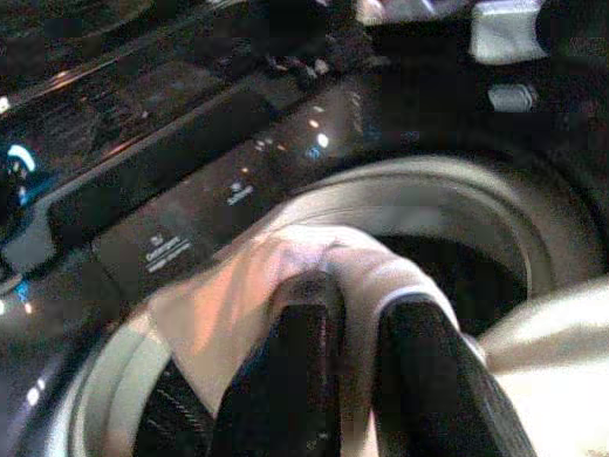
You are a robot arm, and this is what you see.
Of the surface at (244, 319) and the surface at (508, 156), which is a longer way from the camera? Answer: Out of the surface at (244, 319) and the surface at (508, 156), the one further from the camera is the surface at (508, 156).
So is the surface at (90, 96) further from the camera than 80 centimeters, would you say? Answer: Nope
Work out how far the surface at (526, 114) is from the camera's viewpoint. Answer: Measured from the camera, the surface at (526, 114) is 40.5 centimeters away.
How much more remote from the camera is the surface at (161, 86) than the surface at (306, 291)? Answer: Subtracting the depth of the surface at (306, 291) from that of the surface at (161, 86) gives 35.7 centimeters.
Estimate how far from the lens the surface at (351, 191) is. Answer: The surface at (351, 191) lies at roughly 55.3 centimeters from the camera.
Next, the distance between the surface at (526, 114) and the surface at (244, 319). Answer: The segment joining the surface at (526, 114) and the surface at (244, 319) has a length of 37.8 centimeters.
